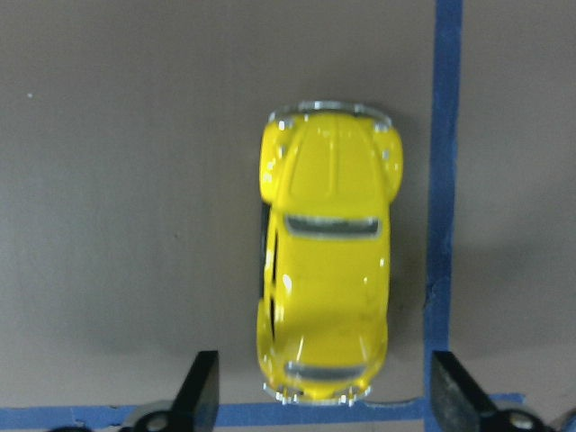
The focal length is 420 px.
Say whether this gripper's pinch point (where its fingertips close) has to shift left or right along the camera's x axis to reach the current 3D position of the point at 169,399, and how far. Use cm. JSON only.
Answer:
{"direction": "left", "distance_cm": 6.3}

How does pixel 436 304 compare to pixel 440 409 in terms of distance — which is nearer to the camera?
pixel 440 409

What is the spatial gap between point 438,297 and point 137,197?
129 millimetres

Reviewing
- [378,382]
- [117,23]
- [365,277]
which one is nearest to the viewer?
[365,277]

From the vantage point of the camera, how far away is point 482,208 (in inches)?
6.61

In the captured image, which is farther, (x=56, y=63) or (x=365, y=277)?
(x=56, y=63)

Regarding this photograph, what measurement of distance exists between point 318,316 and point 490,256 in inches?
3.31

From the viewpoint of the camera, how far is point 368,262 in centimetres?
13.2

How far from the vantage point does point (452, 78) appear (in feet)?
0.53

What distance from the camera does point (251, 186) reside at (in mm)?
164

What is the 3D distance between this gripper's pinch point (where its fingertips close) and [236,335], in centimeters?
3.8

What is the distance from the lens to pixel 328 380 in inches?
5.31

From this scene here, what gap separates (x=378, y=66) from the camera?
0.523 ft

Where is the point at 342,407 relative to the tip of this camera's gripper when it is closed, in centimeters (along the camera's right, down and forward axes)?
(1.0, 2.4, 1.7)

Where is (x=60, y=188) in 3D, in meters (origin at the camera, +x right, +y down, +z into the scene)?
(-0.090, -0.010, 0.162)

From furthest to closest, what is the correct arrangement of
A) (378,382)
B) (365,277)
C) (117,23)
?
(378,382) → (117,23) → (365,277)

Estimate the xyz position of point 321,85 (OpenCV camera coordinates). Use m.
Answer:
(0.011, -0.050, 0.160)

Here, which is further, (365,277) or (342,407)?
(342,407)

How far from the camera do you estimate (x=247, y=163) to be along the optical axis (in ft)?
0.54

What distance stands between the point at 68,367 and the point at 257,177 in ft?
0.37

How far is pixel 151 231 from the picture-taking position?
16.6 cm

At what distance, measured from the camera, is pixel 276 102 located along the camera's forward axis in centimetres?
16.0

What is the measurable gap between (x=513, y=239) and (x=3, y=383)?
22.0 cm

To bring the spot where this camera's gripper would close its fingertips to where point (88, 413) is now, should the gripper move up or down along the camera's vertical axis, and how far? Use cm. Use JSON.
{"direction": "down", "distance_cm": 2.4}

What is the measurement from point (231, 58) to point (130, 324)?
0.11 m

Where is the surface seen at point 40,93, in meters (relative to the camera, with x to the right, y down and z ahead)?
(-0.096, -0.046, 0.158)

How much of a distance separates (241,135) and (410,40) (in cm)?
7.4
